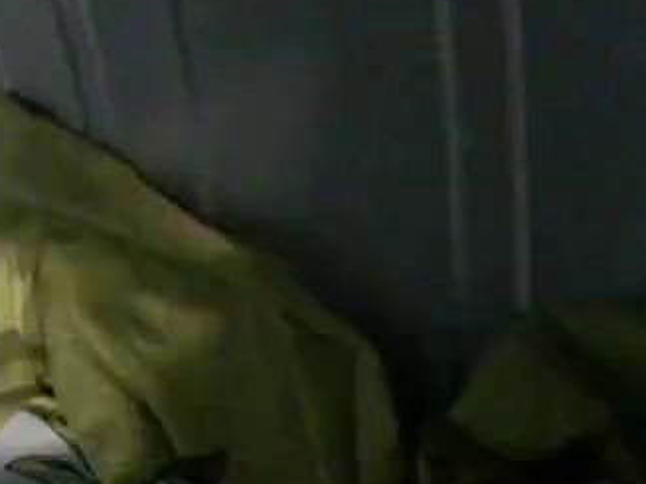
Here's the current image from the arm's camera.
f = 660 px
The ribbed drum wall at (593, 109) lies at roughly 0.187 meters from the camera.
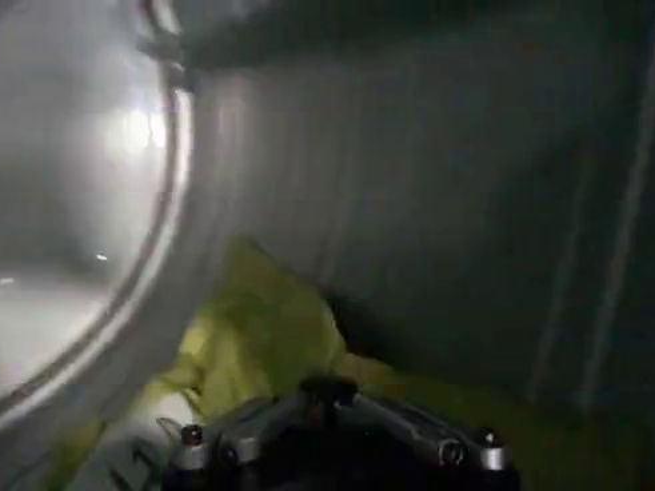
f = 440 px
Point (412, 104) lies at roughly 0.259 meters from the camera.
